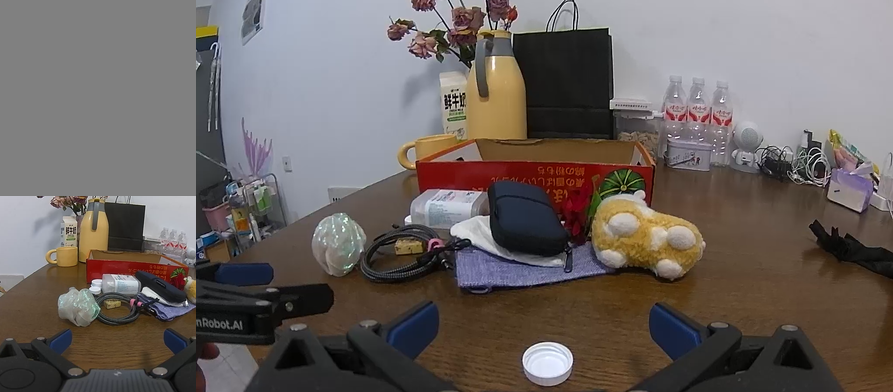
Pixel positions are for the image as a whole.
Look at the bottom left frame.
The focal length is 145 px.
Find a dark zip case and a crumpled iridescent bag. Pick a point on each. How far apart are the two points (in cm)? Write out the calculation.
Dark zip case: pixel (160, 285), depth ≈ 30.3 cm
Crumpled iridescent bag: pixel (77, 306), depth ≈ 21.3 cm
Gap in the image plane ≈ 15.6 cm
Depth gap = 30.3 − 21.3 = 9.0 cm
Total distance = √(gap in the image plane² + depth gap²) = √(15.6² + 9.0²) = 18.0 cm
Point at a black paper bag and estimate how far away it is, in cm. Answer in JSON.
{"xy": [125, 226], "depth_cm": 72.4}
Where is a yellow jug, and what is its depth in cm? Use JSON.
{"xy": [93, 230], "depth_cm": 58.6}
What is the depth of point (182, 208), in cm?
76.8
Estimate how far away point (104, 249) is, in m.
0.658
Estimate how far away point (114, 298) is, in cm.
29.7
